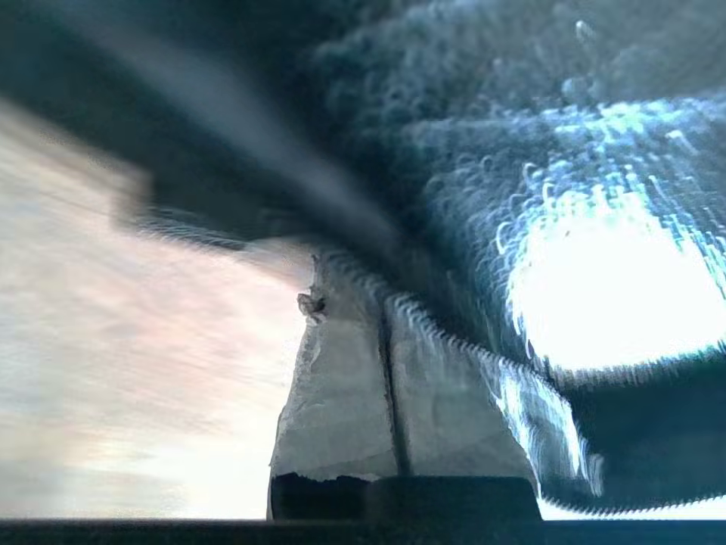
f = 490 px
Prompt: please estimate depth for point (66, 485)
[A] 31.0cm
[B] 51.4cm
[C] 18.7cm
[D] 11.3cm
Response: B

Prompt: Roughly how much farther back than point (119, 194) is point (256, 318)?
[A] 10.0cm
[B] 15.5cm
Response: A

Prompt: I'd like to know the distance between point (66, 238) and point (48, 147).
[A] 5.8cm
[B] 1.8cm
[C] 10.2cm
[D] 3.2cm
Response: A

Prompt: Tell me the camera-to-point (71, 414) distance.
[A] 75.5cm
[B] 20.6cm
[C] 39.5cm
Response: C

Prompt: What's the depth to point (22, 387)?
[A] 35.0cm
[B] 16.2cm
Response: A

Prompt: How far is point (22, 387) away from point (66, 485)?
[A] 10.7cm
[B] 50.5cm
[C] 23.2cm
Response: C

